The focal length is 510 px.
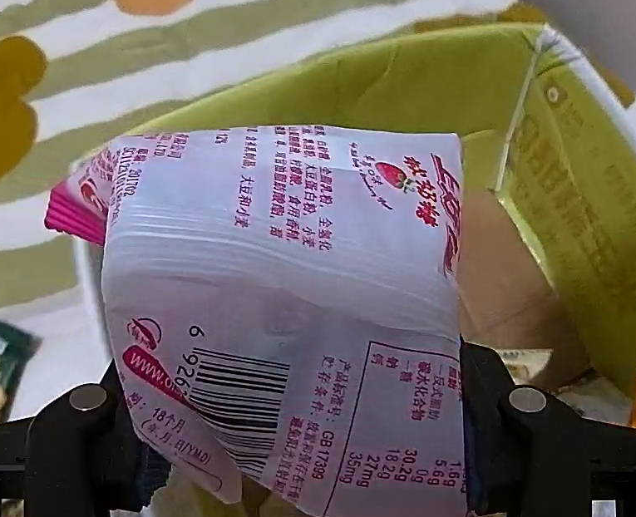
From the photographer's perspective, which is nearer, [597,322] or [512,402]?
[512,402]

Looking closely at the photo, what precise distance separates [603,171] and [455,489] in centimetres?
21.3

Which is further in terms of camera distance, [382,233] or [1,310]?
[1,310]

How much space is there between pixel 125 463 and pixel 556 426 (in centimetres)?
6.7

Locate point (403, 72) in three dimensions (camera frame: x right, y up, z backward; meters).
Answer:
(0.043, 0.090, -0.237)

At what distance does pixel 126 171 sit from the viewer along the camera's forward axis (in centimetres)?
7.6

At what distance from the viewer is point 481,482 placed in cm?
7.0

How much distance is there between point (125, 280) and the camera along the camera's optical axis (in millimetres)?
69

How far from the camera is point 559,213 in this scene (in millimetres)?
277

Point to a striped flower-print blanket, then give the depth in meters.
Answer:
[59,13], 0.604 meters

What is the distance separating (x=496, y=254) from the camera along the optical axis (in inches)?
12.35

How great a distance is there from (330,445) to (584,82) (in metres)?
0.228

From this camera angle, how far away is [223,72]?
593mm

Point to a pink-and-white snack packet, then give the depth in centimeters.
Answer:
(284, 294), 7.2 centimeters

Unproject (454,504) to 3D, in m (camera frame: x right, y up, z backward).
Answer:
(0.024, -0.045, -0.083)

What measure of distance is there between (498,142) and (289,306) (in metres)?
0.265

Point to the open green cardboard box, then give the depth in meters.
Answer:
(584, 170), 0.246 meters

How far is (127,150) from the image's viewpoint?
0.256 feet

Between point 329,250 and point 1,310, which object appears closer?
point 329,250

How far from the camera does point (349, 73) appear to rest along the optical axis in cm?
22.5
